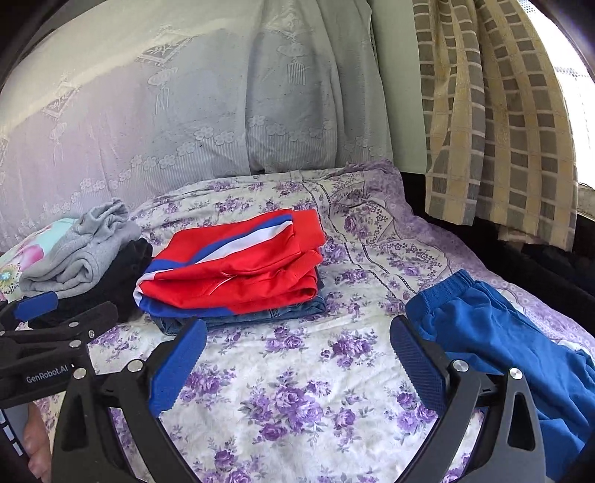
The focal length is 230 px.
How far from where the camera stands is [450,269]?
0.350 m

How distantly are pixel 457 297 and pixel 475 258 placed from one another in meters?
0.226

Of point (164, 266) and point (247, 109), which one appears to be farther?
point (247, 109)

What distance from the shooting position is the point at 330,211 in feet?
1.659

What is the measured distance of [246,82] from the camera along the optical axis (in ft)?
1.567

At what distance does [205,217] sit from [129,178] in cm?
31.5

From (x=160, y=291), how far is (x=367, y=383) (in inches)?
9.20

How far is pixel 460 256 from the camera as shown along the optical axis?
0.383 meters

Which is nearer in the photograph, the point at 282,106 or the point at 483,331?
the point at 483,331

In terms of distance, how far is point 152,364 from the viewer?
0.064 metres

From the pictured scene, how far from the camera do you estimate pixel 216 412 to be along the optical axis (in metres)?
0.156

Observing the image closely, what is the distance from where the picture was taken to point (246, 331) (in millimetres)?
262

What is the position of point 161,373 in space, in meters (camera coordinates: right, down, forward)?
(-0.048, 0.042, 0.062)

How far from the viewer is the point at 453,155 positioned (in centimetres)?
30.2

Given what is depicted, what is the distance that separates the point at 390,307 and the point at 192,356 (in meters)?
0.264

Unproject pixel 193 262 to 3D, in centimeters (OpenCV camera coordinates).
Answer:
(-13.3, 1.1, 27.0)

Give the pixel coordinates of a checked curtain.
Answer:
(498, 112)

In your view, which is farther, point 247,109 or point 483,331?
point 247,109
